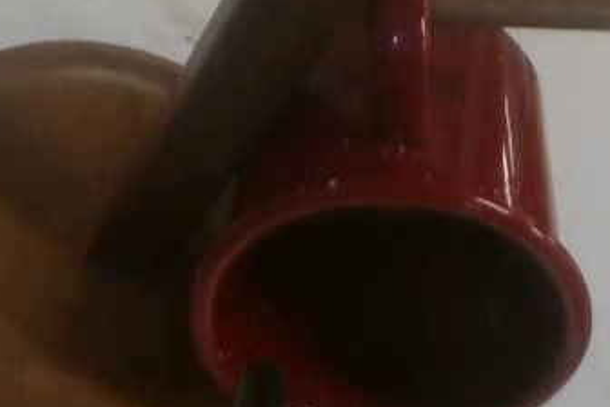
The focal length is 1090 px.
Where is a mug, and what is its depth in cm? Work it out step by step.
Position in the image: (467, 178)
Edges: (276, 136), (584, 352)
Span in the image = √((584 − 276)² + (352 − 136)²) = 376 px
Real span ≈ 9.1 cm
Distance = focal length × real span / span in the image = 1090 × 9.1 / 376 = 26.4 cm
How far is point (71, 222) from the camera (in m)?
0.326
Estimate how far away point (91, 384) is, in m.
0.301
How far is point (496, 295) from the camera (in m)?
0.296
